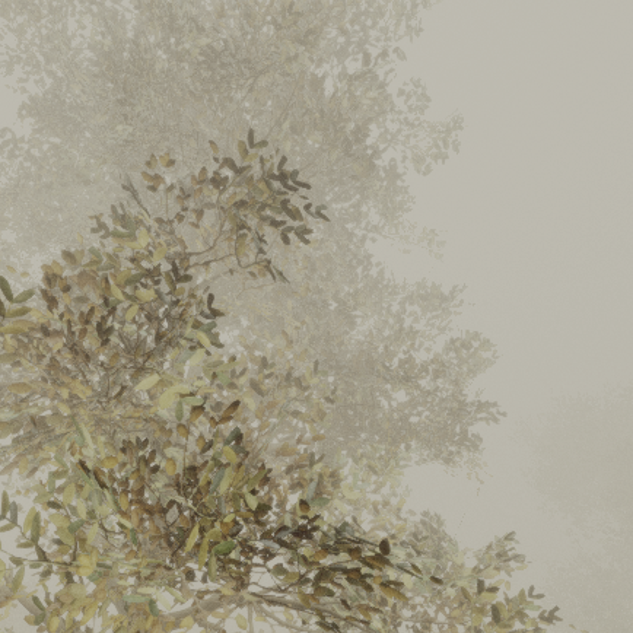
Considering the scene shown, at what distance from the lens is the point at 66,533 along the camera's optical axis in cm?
266

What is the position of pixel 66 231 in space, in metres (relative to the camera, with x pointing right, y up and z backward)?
(-4.95, 1.65, -8.88)

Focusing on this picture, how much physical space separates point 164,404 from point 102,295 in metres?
1.50

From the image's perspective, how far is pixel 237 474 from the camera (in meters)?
3.19

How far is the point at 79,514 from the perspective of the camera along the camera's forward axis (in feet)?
8.66

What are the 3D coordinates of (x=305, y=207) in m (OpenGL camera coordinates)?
(-0.10, 0.77, -3.42)

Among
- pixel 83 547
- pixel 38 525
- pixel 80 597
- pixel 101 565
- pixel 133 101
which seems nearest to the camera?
pixel 80 597

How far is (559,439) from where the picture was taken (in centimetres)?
3088

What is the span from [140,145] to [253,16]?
2429mm

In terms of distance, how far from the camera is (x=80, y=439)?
2278 mm

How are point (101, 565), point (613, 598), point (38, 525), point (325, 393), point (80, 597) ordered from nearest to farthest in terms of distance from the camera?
point (80, 597) < point (101, 565) < point (38, 525) < point (325, 393) < point (613, 598)

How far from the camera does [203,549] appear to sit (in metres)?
2.20

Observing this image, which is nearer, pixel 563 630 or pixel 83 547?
pixel 83 547

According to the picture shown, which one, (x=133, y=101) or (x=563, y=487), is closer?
(x=133, y=101)

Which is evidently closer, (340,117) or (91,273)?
(91,273)

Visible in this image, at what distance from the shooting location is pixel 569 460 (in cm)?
2947

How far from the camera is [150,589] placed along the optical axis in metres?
2.27

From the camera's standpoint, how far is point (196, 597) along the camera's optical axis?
8.81ft

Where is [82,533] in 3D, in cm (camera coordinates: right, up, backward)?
(-151, -139, -278)

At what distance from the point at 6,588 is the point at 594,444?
32150 millimetres

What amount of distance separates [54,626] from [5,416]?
63.3 inches

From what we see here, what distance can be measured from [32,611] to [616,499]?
27064 millimetres

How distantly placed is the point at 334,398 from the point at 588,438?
3019 centimetres
